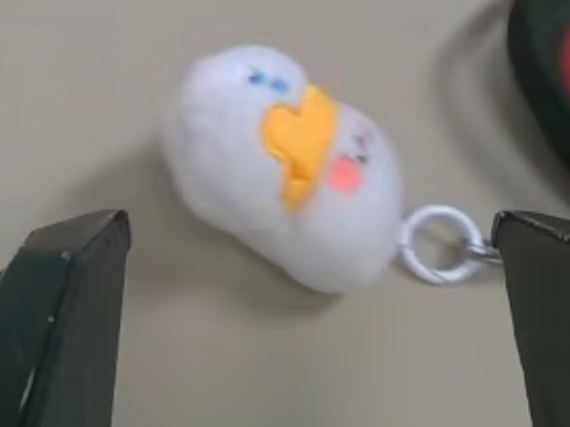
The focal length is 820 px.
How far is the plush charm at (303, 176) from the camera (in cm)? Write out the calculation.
Actual size ≈ 6.1 cm
Opposite edges: (179, 96), (399, 237)
Size in the image = √((399 − 179)² + (237 − 96)²) = 261 px
Distance from the camera = focal length × actual size ÷ size in the image = 820 × 6.1 ÷ 261 = 19.2 cm
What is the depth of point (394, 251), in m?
0.20
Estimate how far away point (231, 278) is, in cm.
21.0
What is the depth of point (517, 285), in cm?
10.0
